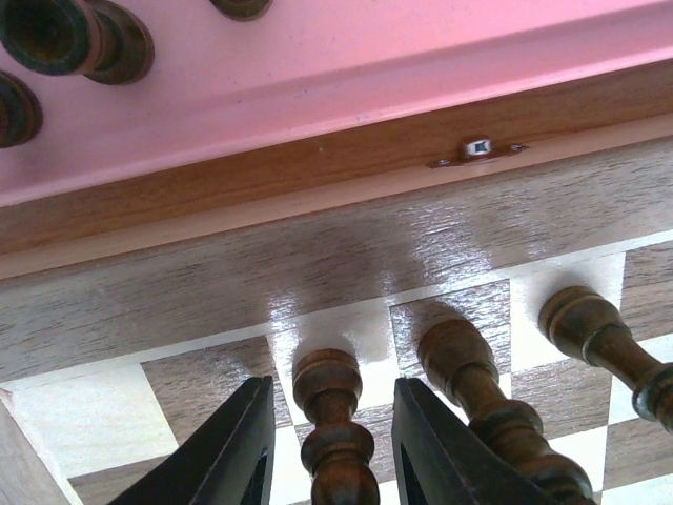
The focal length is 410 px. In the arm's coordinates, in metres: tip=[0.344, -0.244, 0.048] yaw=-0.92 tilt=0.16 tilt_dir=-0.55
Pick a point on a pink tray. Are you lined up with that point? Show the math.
Pink tray: at (347, 63)
Spot straight below the gripper: (335, 402)
Gap right in the image ≈ 0.007 m
Gap up in the image ≈ 0.074 m
Image right, in the arm's axes = (cos(yaw), sin(yaw)) = (cos(-0.92), sin(-0.92)) = (0.606, -0.796)
Image up, in the arm's axes = (-sin(yaw), cos(yaw)) = (0.796, 0.606)
Move = gap right × image right + gap up × image up = 0.007 × (0.606, -0.796) + 0.074 × (0.796, 0.606) = (0.063, 0.039) m
New position = tip + move = (0.344, -0.244) + (0.063, 0.039) = (0.407, -0.205) m
Distance to move = √(0.063² + 0.039²) = 0.074 m
Lined up (within 0.02 m)? 0.074 ≥ 0.02, so no
